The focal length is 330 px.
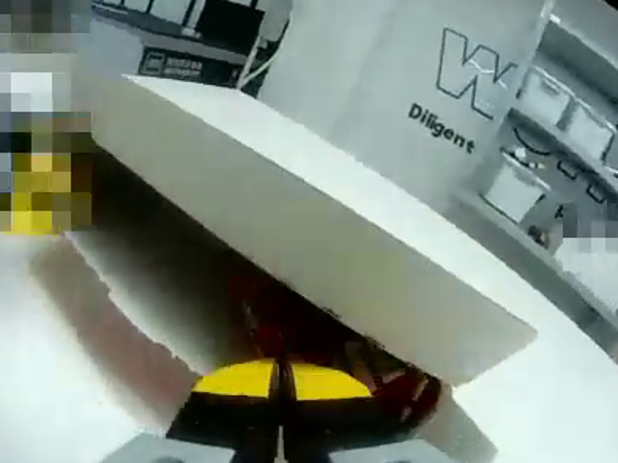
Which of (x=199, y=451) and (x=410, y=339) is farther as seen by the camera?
(x=410, y=339)

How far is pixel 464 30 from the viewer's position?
1.848 m

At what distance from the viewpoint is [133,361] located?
154 mm

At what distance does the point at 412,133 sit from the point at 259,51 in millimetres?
1253

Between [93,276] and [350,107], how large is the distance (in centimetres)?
238.7

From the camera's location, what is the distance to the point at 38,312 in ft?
0.456

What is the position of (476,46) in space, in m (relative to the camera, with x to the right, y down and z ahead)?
(1.208, -1.252, 1.845)

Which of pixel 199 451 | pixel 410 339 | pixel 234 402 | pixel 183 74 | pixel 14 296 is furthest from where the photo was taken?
pixel 183 74

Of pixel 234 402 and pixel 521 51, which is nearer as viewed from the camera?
pixel 234 402

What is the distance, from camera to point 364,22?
1949 millimetres

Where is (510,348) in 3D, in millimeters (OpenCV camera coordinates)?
(62, 37, 84)

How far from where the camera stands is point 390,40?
6.912 feet

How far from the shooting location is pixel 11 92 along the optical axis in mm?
98

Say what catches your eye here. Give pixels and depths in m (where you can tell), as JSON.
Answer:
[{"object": "white pouch wall", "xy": [311, 246], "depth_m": 0.105}, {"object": "logo", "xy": [469, 98], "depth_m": 1.988}, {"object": "red pack", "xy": [303, 325]}]

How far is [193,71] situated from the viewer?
197.1cm

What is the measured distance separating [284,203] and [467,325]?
0.068 m

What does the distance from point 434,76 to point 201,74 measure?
165.7 cm

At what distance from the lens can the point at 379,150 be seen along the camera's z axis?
2.394m
